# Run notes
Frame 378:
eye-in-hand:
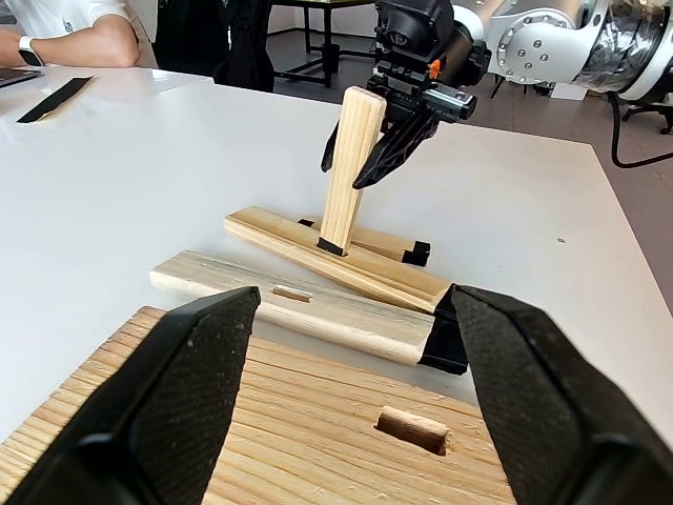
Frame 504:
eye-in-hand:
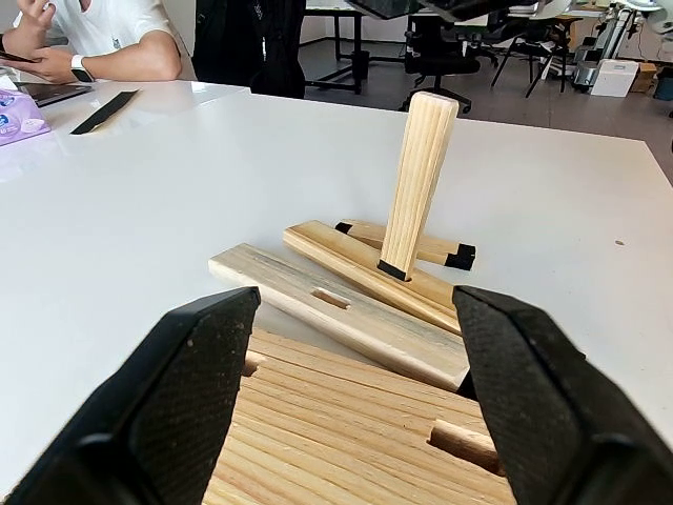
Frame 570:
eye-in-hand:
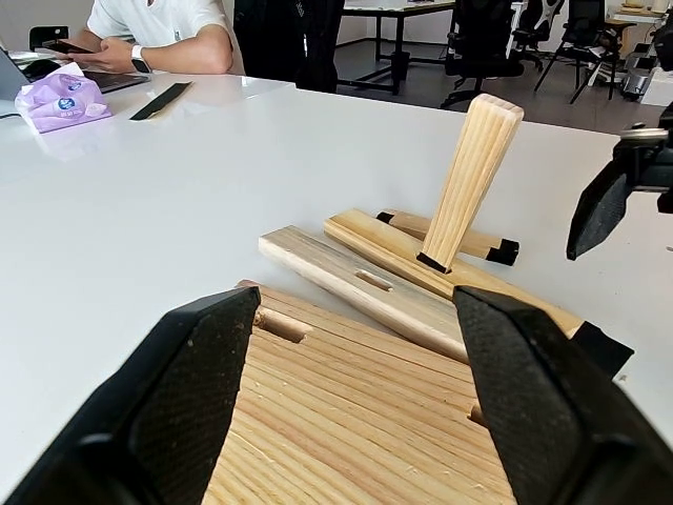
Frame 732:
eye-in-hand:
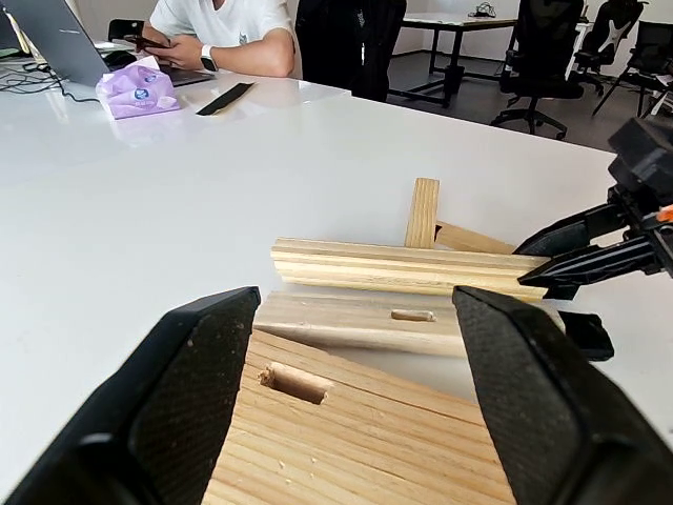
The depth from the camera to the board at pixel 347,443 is 152 mm.
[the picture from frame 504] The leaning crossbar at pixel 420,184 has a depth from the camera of 202 mm.
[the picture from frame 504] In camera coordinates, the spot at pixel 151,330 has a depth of 66 mm.
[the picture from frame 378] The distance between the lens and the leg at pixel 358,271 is 255 mm.
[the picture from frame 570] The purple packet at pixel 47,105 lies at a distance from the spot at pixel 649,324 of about 818 mm.
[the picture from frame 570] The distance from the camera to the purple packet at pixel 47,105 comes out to 511 mm.
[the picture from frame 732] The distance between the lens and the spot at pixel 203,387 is 67 mm.
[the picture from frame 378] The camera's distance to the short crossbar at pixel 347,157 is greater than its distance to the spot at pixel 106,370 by 53 mm.
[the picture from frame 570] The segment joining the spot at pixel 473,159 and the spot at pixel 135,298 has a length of 263 mm.
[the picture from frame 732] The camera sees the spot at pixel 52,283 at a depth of 260 mm.
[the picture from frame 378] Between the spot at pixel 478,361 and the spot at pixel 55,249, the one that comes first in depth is the spot at pixel 478,361.
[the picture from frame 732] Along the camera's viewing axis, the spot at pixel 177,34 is 1026 mm out.
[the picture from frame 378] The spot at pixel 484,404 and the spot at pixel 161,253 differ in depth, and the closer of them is the spot at pixel 484,404.
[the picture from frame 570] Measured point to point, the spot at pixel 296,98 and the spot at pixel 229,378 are 699 mm apart.
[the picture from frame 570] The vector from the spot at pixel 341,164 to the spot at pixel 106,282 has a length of 294 mm.
